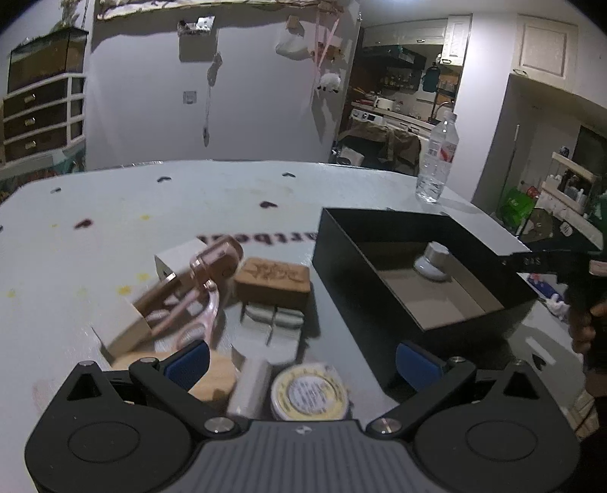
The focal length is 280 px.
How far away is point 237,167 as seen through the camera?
22.10 inches

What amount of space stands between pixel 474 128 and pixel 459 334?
6.366 feet

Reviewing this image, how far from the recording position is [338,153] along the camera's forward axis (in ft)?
4.00

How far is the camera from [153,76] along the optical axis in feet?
2.57

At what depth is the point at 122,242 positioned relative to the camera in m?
0.29

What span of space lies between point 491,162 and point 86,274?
2020mm

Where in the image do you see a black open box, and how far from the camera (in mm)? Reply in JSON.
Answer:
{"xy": [342, 243], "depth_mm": 248}

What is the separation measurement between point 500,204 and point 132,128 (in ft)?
7.37

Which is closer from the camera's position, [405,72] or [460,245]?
[460,245]

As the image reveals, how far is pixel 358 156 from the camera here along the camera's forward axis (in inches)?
46.04

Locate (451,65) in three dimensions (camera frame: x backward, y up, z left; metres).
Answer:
(-1.477, 1.606, -1.128)

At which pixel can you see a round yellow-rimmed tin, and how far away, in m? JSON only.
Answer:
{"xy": [309, 393], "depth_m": 0.171}

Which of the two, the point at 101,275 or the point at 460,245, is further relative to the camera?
the point at 460,245

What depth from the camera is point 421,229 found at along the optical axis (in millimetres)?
343

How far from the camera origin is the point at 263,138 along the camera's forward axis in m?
1.10

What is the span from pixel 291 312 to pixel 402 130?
4.350 feet

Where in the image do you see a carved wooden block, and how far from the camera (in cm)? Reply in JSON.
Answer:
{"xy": [273, 279], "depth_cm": 23.2}

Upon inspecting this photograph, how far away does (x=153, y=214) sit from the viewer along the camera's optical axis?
355 millimetres

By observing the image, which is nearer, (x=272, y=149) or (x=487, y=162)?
(x=272, y=149)

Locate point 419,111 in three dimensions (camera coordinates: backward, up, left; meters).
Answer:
(-2.430, 1.741, -1.226)
